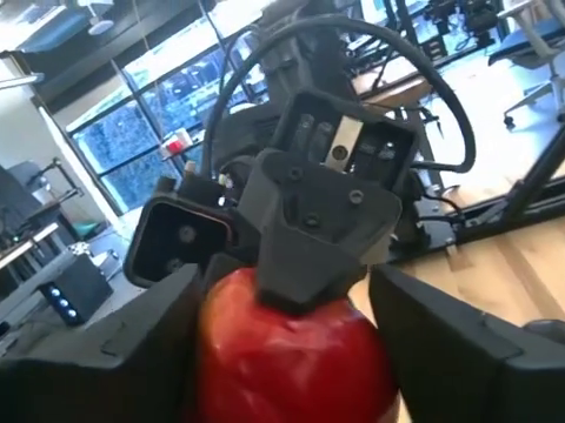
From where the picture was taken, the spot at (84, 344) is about 6 centimetres away.
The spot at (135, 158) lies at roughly 485 centimetres from the camera.
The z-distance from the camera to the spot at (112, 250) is 425 centimetres.
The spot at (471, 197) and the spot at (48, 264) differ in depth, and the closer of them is the spot at (471, 197).
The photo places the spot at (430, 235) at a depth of 59 centimetres.
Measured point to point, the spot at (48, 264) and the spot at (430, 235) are 388 centimetres apart.
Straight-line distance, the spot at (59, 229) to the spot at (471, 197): 415 centimetres.
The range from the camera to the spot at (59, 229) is 384 centimetres.
